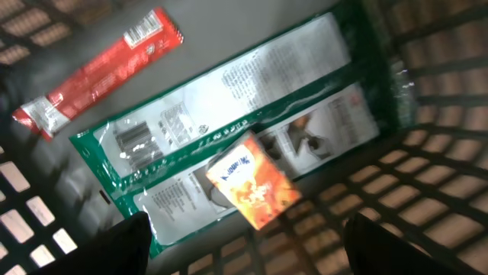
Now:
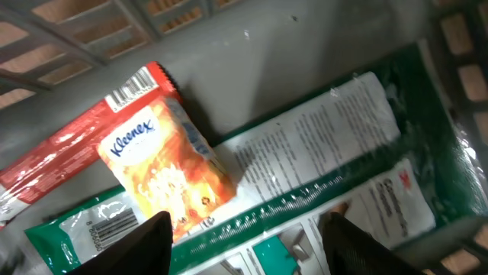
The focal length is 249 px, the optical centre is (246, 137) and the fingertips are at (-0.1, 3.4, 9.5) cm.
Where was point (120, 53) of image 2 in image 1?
out of view
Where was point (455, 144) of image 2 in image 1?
[391, 73]
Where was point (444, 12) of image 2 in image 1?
out of view
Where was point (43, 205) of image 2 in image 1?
[80, 120]
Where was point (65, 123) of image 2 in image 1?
[91, 56]
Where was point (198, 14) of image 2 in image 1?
out of view
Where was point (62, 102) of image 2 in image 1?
[90, 41]
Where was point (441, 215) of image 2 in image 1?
[383, 127]
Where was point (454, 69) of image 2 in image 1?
[389, 8]
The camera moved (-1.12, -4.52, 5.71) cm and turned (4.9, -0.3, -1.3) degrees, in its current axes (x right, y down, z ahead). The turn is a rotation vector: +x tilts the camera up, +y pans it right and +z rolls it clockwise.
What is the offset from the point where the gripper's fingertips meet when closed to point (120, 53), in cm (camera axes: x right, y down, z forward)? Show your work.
In image 1: out of view, so can't triangulate
Depth by eye: about 14.8 cm
Right of the camera: about -7.6 cm
Down from the camera: about -5.1 cm
Offset = (right, down, depth) - fingertips = (-7.6, -5.1, 14.8) - (-0.1, 3.4, 9.5) = (-7.5, -8.5, 5.3) cm
If I closed now, would that point be between the fingertips? no
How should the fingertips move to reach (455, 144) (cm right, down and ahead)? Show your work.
In image 1: (391, 73)
Lens distortion: small
Without the rotation = (391, 73) rotated by (-4.9, 0.3, 1.3) degrees = (391, 98)
Parallax in x = 391 - 455 = -64 px
Pixels from centre = 391 - 246 = 145 px
Depth = (focal length * move right - pixels from centre * move ahead) / parallax = (249 * (-1.12) - 145 * 5.71) / (-64) = (-278.88 - 827.95) / (-64) = -1106.83 / (-64) = 17.3 cm
Right of the camera: about 14.8 cm
Down from the camera: about 0.5 cm
Offset = (right, down, depth) - fingertips = (14.8, 0.5, 17.3) - (-0.1, 3.4, 9.5) = (14.9, -2.9, 7.8) cm
If I closed now, would that point be between the fingertips? no
